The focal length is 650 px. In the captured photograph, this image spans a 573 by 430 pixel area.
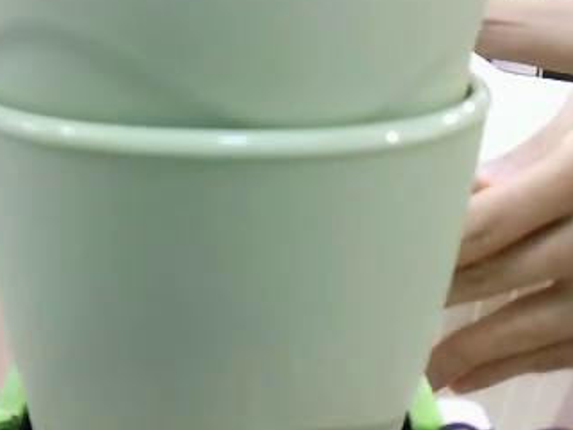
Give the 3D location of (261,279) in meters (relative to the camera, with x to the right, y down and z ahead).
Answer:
(-0.003, 0.007, 0.068)

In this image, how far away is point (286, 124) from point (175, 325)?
1.01 inches

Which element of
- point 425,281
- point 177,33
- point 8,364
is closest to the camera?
point 177,33

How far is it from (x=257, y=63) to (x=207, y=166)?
0.011 meters

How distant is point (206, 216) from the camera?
6.4 cm

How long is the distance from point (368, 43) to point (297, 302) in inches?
1.13

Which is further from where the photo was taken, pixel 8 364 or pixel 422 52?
pixel 8 364

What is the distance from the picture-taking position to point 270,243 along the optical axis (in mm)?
66

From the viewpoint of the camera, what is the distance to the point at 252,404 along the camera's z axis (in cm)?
7.7

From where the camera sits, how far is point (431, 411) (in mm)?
114

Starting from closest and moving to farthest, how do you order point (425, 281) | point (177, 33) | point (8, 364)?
point (177, 33)
point (425, 281)
point (8, 364)

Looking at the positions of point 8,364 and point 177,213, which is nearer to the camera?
point 177,213

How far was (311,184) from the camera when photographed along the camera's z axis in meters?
0.064

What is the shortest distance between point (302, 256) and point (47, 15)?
0.036 meters

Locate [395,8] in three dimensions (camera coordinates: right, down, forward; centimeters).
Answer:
(1.2, -2.1, 6.2)

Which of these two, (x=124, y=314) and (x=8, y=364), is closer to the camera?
(x=124, y=314)

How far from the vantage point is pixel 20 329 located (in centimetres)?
8.0

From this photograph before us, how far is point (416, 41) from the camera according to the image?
66 mm

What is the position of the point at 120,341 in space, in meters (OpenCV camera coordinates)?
(-0.019, 0.015, 0.072)

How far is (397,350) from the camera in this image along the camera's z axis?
8.5cm

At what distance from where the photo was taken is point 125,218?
64 mm

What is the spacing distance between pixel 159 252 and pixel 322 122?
0.84 inches
